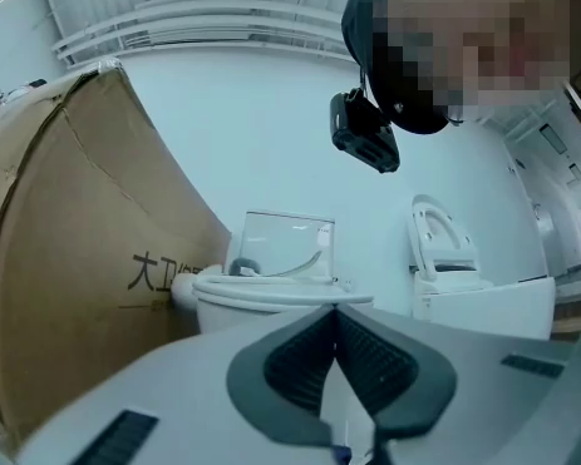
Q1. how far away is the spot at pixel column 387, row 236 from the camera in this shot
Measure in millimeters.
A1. ~974 millimeters

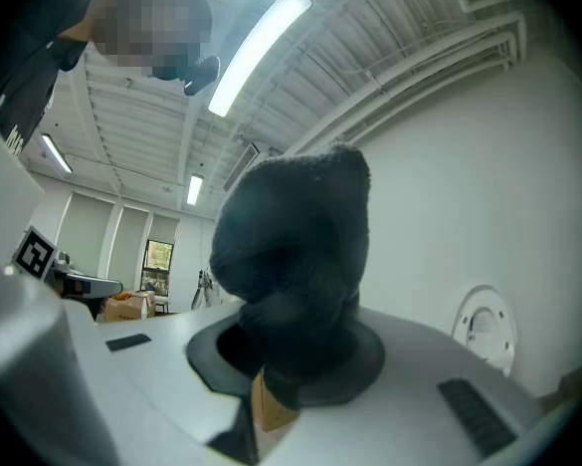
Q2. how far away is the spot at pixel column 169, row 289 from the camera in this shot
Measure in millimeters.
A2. ~2900 millimeters

